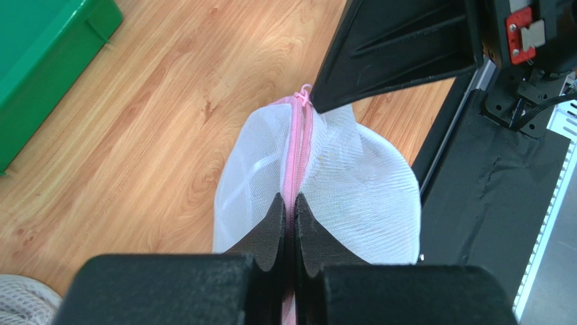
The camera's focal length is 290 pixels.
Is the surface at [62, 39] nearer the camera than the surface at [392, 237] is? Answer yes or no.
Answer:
no
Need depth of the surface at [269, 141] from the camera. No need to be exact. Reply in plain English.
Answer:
176 millimeters or so.
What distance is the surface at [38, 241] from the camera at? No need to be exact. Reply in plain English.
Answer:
Its depth is about 255 millimeters.
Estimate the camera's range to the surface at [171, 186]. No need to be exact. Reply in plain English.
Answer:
The depth is 274 millimeters.
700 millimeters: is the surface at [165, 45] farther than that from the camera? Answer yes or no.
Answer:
no
